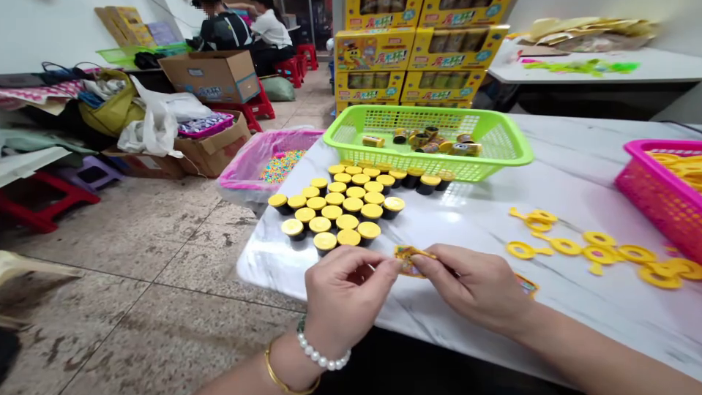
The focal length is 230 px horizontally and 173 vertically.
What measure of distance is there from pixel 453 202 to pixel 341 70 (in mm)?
462

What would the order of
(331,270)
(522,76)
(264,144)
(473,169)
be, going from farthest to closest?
(522,76) → (264,144) → (473,169) → (331,270)

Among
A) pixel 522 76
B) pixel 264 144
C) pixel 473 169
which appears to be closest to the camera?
pixel 473 169

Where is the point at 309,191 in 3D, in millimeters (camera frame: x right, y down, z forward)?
(-70, -13, 377)

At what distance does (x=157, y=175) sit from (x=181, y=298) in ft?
3.785

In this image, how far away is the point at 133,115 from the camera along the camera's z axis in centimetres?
117.6

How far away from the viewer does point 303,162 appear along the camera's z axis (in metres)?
0.511

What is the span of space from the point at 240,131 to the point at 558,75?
156.6cm

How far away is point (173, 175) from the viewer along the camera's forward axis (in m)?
1.453

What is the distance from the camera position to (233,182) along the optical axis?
49.8cm

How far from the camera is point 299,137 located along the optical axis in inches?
27.39

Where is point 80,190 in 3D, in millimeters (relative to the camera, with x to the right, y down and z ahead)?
(-1748, -52, 1209)

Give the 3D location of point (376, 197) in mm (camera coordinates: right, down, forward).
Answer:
(37, 0, 378)

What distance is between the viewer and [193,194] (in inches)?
53.64

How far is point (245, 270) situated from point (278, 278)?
0.169 feet

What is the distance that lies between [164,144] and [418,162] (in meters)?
1.241

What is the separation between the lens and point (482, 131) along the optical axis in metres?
0.556

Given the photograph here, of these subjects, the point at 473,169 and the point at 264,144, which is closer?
the point at 473,169

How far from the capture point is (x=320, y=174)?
1.579ft

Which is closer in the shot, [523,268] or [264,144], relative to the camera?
[523,268]

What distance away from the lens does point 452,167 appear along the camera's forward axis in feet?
1.407

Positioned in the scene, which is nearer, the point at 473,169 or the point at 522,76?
the point at 473,169

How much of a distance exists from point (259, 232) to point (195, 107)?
152.1cm
